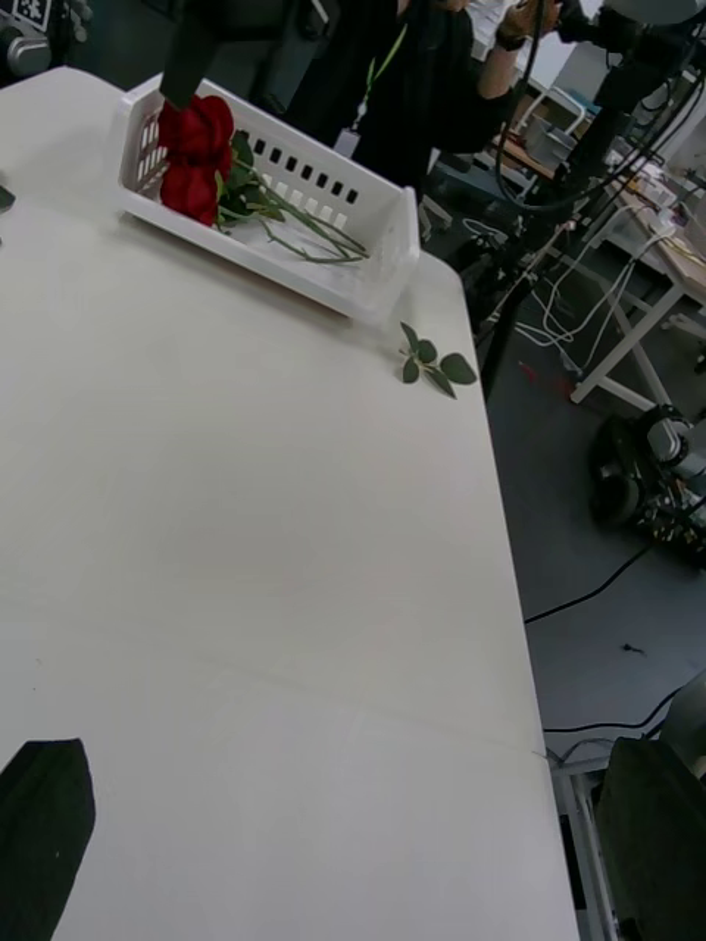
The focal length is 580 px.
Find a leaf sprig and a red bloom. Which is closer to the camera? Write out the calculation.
Leaf sprig: at (419, 358), depth ≈ 76.8 cm
Red bloom: at (180, 187), depth ≈ 67.9 cm
Compare the depths: 67.9 < 76.8
Answer: red bloom
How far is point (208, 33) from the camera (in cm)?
41.1
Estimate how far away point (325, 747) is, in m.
0.37
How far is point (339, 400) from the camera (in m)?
0.63
